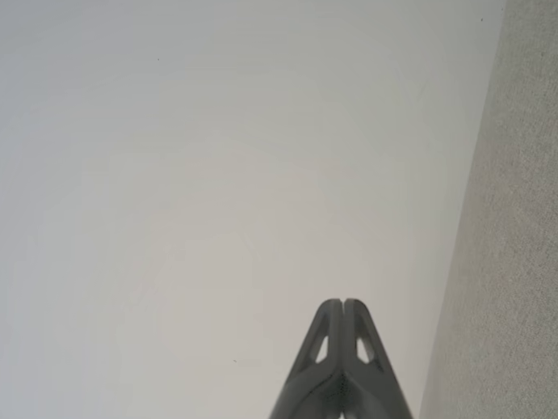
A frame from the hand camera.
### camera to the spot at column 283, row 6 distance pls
51.5 cm

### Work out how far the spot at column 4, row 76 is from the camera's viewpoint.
58.4 cm

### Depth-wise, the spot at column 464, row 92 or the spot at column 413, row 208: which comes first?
The spot at column 464, row 92

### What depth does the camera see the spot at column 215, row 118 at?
58.1 cm

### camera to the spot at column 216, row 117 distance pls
58.1 cm

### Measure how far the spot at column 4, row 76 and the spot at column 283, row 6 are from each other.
37.8 cm

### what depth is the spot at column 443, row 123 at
54.7 cm

